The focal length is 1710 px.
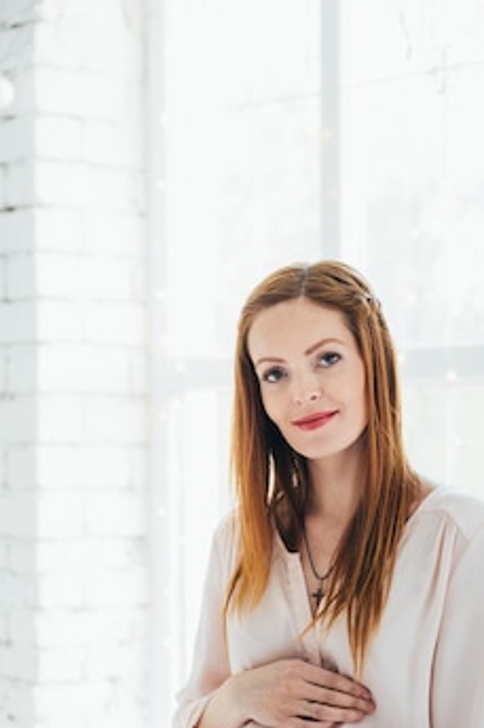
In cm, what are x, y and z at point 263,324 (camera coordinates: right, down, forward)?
(3, -5, 212)

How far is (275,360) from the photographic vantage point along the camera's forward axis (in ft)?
6.92

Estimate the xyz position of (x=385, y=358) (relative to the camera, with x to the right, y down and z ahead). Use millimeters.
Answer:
(176, -6, 2105)

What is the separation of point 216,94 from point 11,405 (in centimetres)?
82

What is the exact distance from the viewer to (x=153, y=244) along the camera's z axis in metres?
3.90

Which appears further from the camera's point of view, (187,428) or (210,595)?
(187,428)

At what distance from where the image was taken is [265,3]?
3.72 m

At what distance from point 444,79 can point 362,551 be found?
1.55m

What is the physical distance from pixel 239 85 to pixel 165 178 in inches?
10.7

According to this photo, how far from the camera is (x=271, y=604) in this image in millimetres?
2110

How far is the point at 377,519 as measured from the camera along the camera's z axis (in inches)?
79.5

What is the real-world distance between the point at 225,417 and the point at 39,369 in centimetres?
43

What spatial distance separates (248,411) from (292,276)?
19 cm

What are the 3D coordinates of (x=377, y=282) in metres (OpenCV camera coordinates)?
(0.27, -0.16, 3.47)

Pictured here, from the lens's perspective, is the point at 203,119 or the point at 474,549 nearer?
the point at 474,549

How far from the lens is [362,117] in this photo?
352cm

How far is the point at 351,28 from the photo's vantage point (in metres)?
3.54

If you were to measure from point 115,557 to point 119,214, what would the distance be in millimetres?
765

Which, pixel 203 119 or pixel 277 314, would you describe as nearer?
pixel 277 314

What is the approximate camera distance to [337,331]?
2087 millimetres

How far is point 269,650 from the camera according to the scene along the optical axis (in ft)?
6.90
